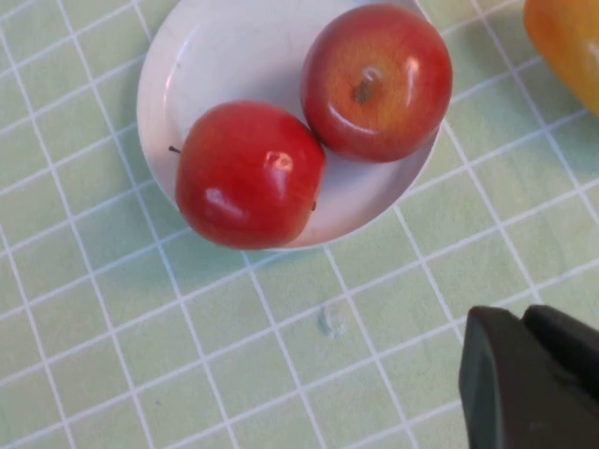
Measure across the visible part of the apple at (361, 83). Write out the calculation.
True size ≈ 7.3 cm
Edges: (301, 83), (451, 83)
Apparent size = 451 - 301 = 150 px
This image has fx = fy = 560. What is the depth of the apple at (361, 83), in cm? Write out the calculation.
Distance = focal length × true size / apparent size = 560 × 7.3 / 150 = 27.3 cm
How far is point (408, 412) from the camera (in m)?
0.317
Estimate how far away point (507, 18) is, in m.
0.337
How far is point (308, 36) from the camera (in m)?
0.356
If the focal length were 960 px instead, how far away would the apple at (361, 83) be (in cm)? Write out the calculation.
Distance = focal length × true size / apparent size = 960 × 7.3 / 150 = 46.7 cm
